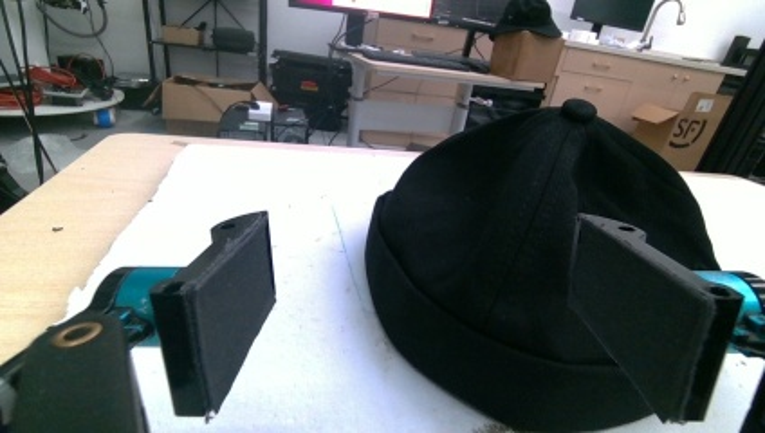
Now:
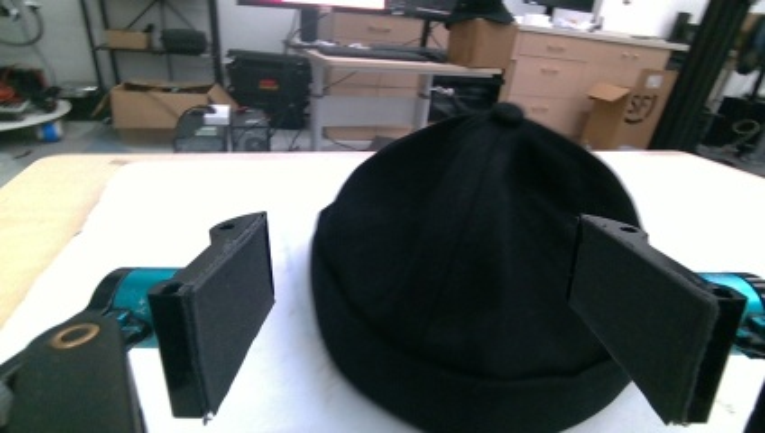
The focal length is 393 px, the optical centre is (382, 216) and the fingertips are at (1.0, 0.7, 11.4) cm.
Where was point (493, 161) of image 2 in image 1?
[563, 154]
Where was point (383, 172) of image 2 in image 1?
[445, 162]
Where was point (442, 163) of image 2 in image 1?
[510, 154]
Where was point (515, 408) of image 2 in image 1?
[575, 392]
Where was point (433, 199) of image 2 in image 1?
[501, 186]
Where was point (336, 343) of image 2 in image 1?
[392, 320]
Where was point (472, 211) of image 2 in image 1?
[543, 199]
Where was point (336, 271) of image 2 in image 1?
[398, 251]
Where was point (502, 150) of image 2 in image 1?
[573, 144]
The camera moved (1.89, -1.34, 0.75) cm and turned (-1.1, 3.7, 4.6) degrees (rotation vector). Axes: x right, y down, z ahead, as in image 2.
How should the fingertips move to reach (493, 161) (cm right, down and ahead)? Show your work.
Match in image 1: (563, 154)
Lens distortion: small
Corrected for the turn = (563, 154) rotated by (1.1, -3.7, -4.6) degrees = (528, 135)
Parallax in x = 528 - 493 = 35 px
Pixels from centre = 528 - 382 = 146 px
Depth = (focal length × move right - pixels from centre × move ahead) / parallax = (393 × 1.89 - 146 × 0.75) / 35 = (742.77 - 109.5) / 35 = 633.27 / 35 = 18.1 cm
Right of the camera = (x - centre x) × depth / focal length = (493 - 382) × 18.1 / 393 = 5.1 cm
Down from the camera = (y - centre y) × depth / focal length = (161 - 216) × 18.1 / 393 = -2.5 cm
Offset = (right, down, depth) - fingertips = (5.1, -2.5, 18.1) - (1.0, 0.7, 11.4) = (4.1, -3.2, 6.7) cm
Between the fingers? no
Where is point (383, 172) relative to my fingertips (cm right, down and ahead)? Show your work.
Match in image 1: (445, 162)
Lens distortion: small
Corrected for the turn = (445, 162) rotated by (1.1, -3.7, -4.6) degrees = (415, 151)
Parallax in x = 415 - 383 = 32 px
Pixels from centre = 415 - 382 = 33 px
Depth = (focal length × move right - pixels from centre × move ahead) / parallax = (393 × 1.89 - 33 × 0.75) / 32 = (742.77 - 24.75) / 32 = 718.02 / 32 = 22.4 cm
Right of the camera = (x - centre x) × depth / focal length = (383 - 382) × 22.4 / 393 = 0.1 cm
Down from the camera = (y - centre y) × depth / focal length = (172 - 216) × 22.4 / 393 = -2.5 cm
Offset = (right, down, depth) - fingertips = (0.1, -2.5, 22.4) - (1.0, 0.7, 11.4) = (-0.9, -3.2, 11.0) cm
Between the fingers? no
